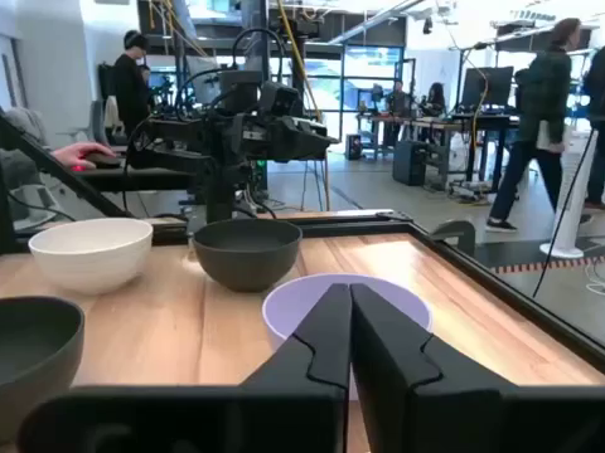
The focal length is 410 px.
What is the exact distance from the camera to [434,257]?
683 mm

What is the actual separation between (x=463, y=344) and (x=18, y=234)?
714 millimetres

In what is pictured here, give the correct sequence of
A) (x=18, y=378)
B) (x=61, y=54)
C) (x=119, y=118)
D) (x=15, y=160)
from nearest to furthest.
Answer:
(x=18, y=378), (x=15, y=160), (x=119, y=118), (x=61, y=54)

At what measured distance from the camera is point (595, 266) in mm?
2906

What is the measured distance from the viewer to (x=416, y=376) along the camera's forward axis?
0.195ft

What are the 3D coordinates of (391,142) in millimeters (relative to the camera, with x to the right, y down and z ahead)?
(1233, -1156, 5620)

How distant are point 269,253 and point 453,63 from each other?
18.200 ft

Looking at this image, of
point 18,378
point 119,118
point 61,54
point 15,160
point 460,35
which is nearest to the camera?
point 18,378

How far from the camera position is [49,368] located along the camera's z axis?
293 mm

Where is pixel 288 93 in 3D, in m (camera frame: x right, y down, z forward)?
(-0.021, -0.203, 0.628)

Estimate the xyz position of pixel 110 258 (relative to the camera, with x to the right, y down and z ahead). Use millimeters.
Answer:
(-240, 40, 516)

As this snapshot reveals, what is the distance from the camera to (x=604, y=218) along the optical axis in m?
3.921

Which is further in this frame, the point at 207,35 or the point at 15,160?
the point at 207,35

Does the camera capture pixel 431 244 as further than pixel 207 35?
No

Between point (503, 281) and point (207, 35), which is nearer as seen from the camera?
point (503, 281)

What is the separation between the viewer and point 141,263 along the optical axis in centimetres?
56.6

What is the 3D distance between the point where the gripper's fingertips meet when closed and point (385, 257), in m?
0.584

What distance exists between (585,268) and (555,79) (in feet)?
4.793

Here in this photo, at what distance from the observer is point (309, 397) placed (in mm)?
35

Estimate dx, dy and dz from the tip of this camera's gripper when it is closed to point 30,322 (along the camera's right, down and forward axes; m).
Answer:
(-0.258, 0.068, 0.263)

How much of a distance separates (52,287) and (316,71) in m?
5.168

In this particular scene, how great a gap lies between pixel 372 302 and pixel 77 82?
5.328 m

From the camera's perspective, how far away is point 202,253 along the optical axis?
53.8cm

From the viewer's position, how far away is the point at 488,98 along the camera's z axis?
172.67 inches

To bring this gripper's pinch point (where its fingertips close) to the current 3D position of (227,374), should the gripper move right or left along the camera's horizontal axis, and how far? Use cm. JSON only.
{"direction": "left", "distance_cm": 8.3}

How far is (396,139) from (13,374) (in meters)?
5.552

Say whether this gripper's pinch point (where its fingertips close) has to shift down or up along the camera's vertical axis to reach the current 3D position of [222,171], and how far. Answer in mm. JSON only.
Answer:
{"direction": "up", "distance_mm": 114}
